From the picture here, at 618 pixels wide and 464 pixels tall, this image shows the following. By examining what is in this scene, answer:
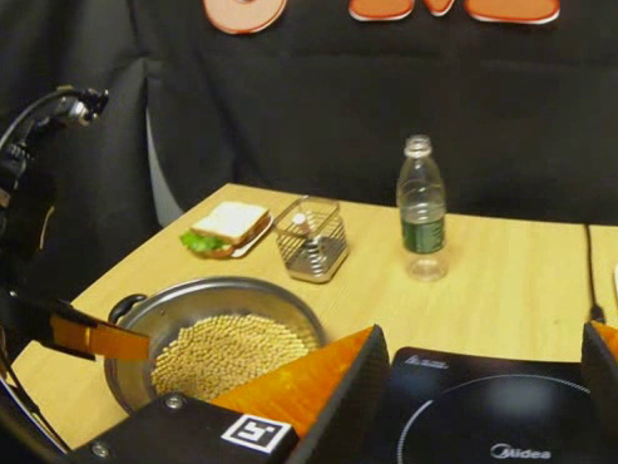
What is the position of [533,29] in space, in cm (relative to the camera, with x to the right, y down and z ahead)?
(31.1, -34.1, 44.9)

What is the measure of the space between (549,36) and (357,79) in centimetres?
33.9

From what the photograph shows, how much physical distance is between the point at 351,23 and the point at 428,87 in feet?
0.61

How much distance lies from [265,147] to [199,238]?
30.6 cm

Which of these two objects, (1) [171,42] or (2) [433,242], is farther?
(1) [171,42]

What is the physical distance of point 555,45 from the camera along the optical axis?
1.462 ft

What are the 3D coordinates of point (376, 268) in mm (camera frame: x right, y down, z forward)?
(99, 63, 598)

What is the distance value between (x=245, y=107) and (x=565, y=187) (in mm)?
675

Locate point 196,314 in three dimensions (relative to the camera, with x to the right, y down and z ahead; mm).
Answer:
(-152, 119, 494)

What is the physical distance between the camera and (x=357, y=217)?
741 mm

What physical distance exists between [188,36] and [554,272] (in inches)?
36.05

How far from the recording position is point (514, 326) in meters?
0.43

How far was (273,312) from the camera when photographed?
47.5cm

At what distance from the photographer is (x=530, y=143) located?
1.853 ft

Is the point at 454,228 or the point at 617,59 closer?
the point at 617,59

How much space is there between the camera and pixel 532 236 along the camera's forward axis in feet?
1.90

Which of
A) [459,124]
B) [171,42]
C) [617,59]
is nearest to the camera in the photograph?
[617,59]

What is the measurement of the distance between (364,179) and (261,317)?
417 millimetres

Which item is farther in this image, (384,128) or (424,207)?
(384,128)

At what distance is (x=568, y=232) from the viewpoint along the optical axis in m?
0.56

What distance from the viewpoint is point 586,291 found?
441 millimetres

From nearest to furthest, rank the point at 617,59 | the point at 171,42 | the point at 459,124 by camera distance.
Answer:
1. the point at 617,59
2. the point at 459,124
3. the point at 171,42

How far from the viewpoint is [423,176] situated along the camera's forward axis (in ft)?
1.55
